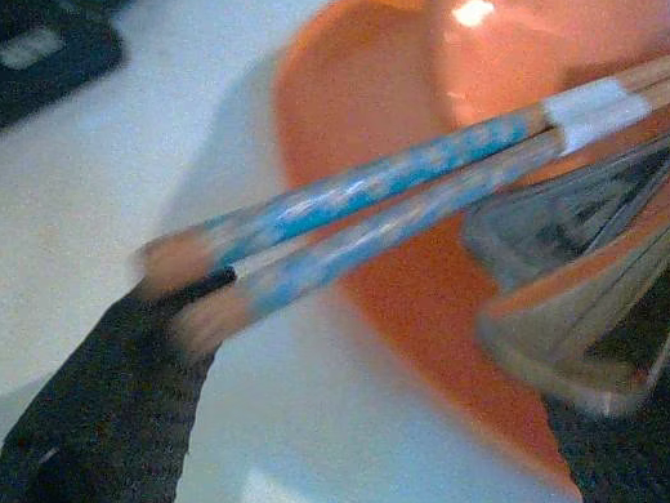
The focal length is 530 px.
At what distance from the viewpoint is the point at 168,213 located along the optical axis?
0.186 m

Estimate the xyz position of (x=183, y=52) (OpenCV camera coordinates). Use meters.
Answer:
(-0.069, -0.091, 0.233)

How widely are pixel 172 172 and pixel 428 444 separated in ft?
0.432

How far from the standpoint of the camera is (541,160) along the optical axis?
9.9 centimetres

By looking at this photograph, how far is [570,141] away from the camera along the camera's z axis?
0.346 ft

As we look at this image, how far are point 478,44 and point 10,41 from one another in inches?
7.04

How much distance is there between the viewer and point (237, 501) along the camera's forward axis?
0.450ft

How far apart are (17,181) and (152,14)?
108 mm

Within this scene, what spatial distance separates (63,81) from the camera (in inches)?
8.32

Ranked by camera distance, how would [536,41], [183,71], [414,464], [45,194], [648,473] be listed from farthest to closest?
[183,71], [45,194], [536,41], [414,464], [648,473]

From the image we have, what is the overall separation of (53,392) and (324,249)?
4.0 cm

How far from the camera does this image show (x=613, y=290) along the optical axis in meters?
0.069

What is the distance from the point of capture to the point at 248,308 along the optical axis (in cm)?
7.3

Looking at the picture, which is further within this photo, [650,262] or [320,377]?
[320,377]

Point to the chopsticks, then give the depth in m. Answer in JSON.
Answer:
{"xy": [415, 164], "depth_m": 0.087}

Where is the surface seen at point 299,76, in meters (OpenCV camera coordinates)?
(-0.014, -0.071, 0.210)

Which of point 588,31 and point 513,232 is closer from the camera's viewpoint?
point 513,232

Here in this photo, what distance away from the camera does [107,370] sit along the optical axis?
0.211 feet
